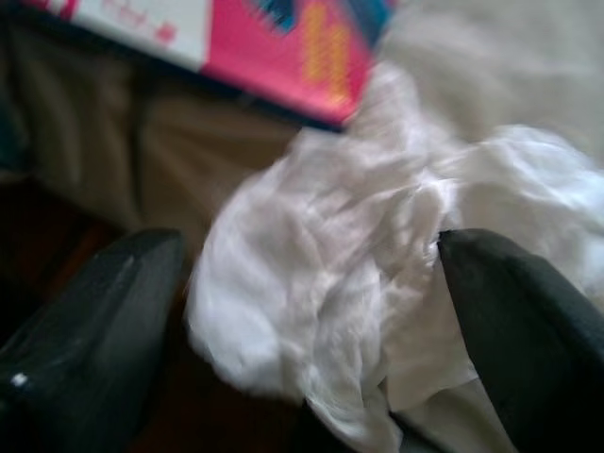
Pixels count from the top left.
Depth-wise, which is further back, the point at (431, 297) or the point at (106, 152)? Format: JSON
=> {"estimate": "point at (106, 152)"}
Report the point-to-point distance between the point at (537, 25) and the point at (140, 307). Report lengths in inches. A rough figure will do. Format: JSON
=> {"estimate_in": 6}
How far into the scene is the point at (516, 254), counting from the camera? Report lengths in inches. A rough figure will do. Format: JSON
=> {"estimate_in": 3}
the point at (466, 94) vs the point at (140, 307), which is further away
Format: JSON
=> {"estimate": "point at (466, 94)"}
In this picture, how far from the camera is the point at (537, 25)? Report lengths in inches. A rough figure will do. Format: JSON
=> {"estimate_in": 5}
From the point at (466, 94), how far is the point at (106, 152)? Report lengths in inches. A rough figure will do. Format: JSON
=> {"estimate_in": 5}
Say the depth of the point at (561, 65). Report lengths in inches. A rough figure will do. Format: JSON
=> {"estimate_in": 5}
